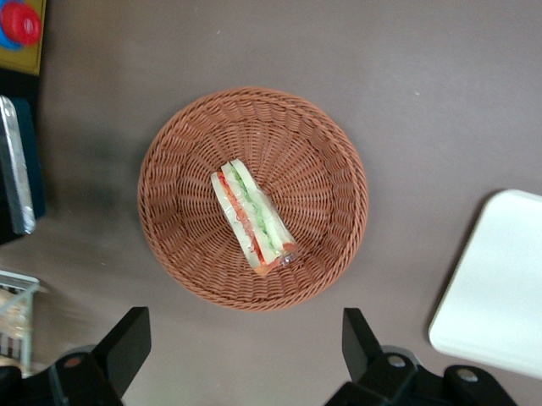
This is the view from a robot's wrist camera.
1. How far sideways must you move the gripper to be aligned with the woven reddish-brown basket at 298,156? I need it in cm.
I'd say 4.7 cm to the right.
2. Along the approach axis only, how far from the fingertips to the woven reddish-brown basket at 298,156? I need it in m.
0.290 m or so.
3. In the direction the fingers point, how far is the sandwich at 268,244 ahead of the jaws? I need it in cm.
Roughly 19.5 cm.
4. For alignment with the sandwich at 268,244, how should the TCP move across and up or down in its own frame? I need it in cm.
Shift 0.7 cm to the right and 2.1 cm down.
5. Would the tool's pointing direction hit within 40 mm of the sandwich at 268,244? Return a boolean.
true
